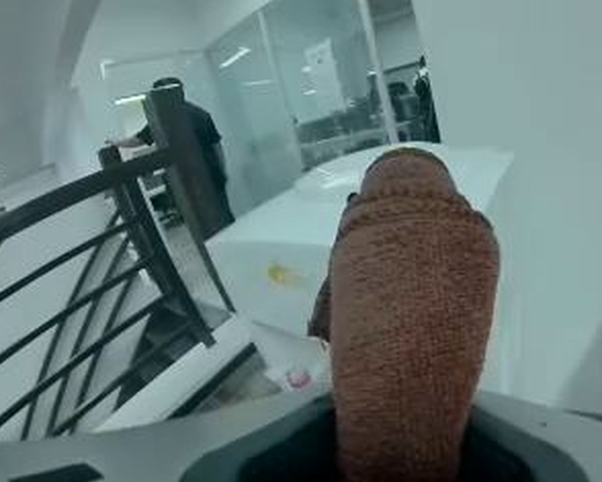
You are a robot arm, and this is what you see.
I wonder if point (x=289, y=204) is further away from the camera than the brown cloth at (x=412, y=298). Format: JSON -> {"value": true}
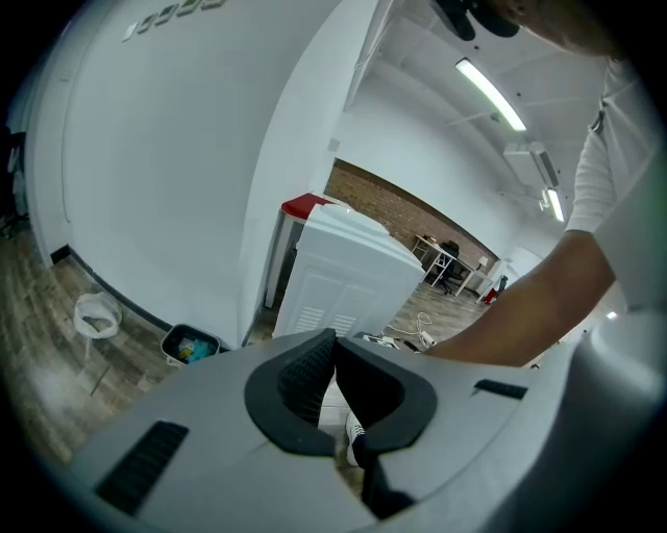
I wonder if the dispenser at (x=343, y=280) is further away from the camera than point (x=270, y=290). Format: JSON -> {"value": false}
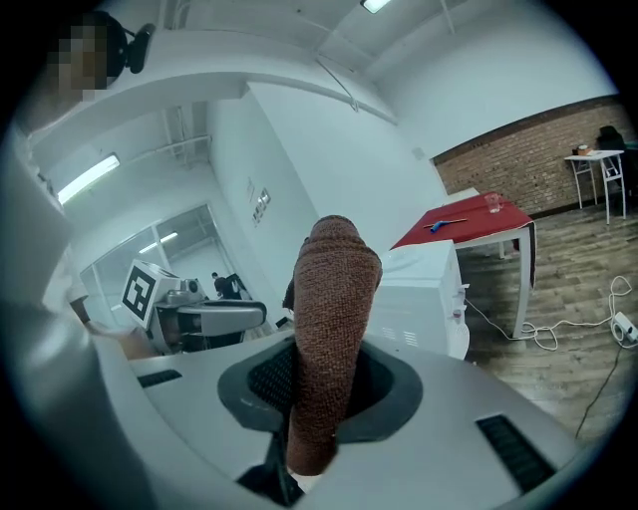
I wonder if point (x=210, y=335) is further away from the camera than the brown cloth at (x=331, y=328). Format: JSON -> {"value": true}
